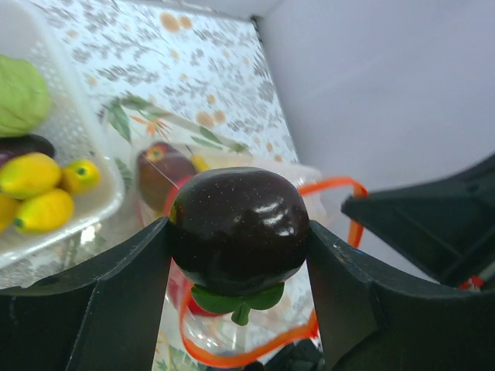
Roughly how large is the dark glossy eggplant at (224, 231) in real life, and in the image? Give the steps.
Physical size ≈ 5.9 cm
Opposite edges: (167, 227), (306, 237)
Size in the image = √((306 - 167)² + (237 - 227)²) = 139 px
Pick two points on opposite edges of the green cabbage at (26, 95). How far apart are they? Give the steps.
Physical size ≈ 7.5 cm
Opposite edges: (26, 60), (26, 133)
Size in the image = 133 - 60 = 73 px
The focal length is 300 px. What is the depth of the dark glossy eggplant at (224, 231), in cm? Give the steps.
Depth = focal length · physical size / size in the image = 300 · 5.9 / 139 = 12.7 cm
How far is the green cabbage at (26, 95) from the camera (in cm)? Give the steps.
Depth = focal length · physical size / size in the image = 300 · 7.5 / 73 = 30.8 cm
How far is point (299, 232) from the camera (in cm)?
12.6
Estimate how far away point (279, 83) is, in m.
0.770
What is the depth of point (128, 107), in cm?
48.4
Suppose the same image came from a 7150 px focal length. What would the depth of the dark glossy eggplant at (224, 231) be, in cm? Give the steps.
Depth = focal length · physical size / size in the image = 7150 · 5.9 / 139 = 303.5 cm
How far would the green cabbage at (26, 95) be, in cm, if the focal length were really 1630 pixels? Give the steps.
Depth = focal length · physical size / size in the image = 1630 · 7.5 / 73 = 167.5 cm
